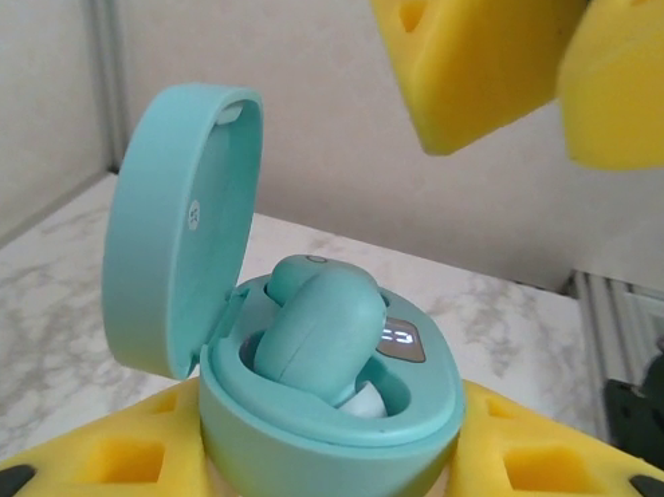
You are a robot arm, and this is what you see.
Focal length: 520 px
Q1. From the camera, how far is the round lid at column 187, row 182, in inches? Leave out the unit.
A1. 2.1

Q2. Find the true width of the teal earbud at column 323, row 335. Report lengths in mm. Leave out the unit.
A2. 14

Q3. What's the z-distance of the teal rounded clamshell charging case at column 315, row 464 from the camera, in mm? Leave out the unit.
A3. 60

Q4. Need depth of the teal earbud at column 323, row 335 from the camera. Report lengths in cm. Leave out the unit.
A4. 6.9

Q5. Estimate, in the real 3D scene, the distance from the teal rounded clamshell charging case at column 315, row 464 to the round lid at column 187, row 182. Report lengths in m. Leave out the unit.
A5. 0.035

